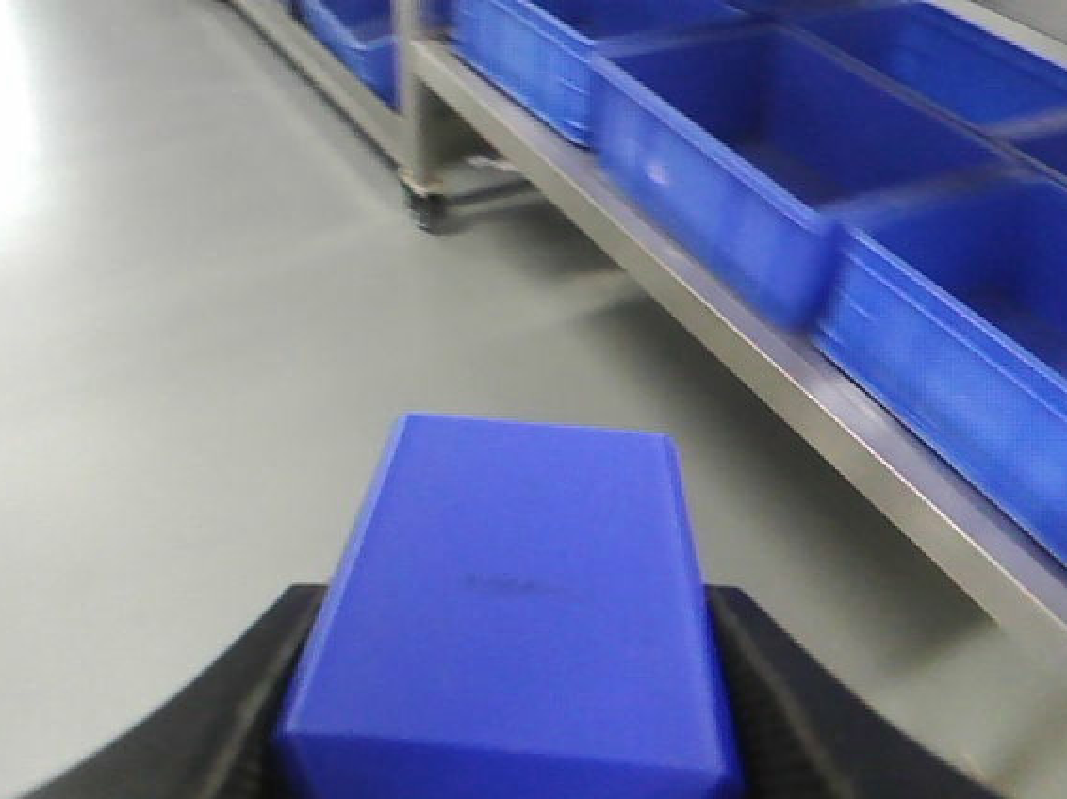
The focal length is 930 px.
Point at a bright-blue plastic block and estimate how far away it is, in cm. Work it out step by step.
Pixel: (508, 705)
Endpoints: (307, 648), (720, 680)
Span in the image = sqrt((720 - 307)**2 + (680 - 648)**2) = 414 px
Actual span ~ 4.6 cm
Distance = focal length * actual span / span in the image = 930 * 4.6 / 414 = 10.3 cm
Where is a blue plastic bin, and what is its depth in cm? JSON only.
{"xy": [741, 136], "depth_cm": 149.9}
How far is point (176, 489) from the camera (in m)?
1.414
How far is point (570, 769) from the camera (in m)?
0.091
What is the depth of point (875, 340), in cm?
102.0
